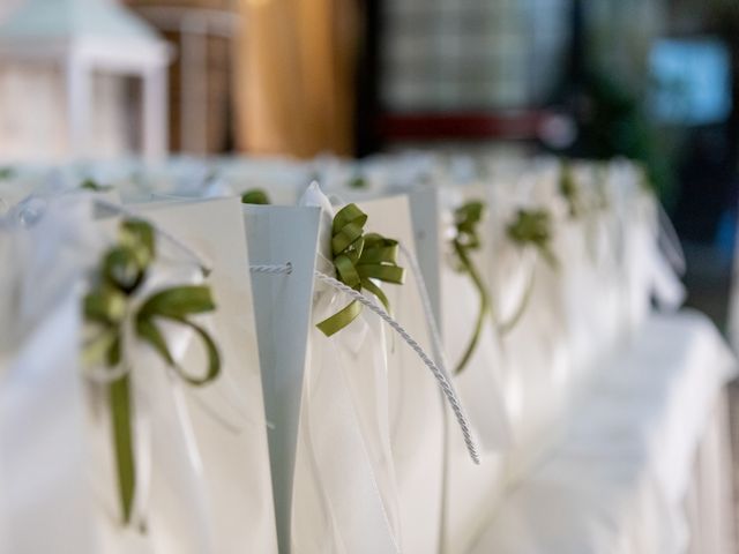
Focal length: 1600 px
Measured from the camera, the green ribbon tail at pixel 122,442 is 20.4 inches away.
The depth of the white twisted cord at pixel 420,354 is 25.3 inches.
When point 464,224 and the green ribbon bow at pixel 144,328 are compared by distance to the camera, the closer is the green ribbon bow at pixel 144,328.
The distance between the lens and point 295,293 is 25.0 inches.
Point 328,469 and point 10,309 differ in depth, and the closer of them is point 10,309.
